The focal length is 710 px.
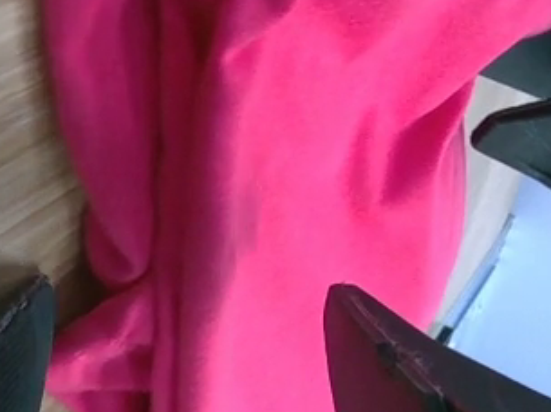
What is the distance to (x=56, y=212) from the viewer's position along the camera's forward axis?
139 mm

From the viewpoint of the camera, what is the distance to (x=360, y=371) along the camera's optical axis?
0.117m

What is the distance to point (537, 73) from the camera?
0.953 feet

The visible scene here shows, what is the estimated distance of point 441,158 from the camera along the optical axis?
0.710 ft

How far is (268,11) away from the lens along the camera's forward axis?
0.113m

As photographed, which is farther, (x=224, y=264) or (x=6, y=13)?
(x=224, y=264)

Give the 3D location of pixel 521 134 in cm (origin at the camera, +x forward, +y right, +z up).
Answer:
(23.8, 7.9, 2.3)

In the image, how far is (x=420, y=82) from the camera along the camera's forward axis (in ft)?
0.617

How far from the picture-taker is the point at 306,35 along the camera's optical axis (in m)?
0.133

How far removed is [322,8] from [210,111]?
2.8 cm

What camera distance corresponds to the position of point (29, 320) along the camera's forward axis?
124mm

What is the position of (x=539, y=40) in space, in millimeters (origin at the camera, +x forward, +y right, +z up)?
(277, 99, 63)

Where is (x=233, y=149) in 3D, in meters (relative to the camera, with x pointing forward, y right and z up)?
(0.128, -0.008, 0.010)

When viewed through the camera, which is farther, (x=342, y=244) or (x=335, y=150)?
(x=342, y=244)

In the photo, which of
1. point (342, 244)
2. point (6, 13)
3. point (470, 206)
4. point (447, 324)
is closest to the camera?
point (6, 13)

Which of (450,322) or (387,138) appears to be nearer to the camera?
(387,138)

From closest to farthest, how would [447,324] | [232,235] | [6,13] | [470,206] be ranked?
[6,13] → [232,235] → [470,206] → [447,324]

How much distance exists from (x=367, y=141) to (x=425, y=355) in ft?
0.321

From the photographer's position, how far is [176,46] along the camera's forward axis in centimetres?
12.0

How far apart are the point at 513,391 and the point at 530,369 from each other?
0.993 m

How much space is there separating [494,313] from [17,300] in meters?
0.958

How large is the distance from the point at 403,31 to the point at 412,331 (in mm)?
71

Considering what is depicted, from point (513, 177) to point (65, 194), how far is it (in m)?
0.682
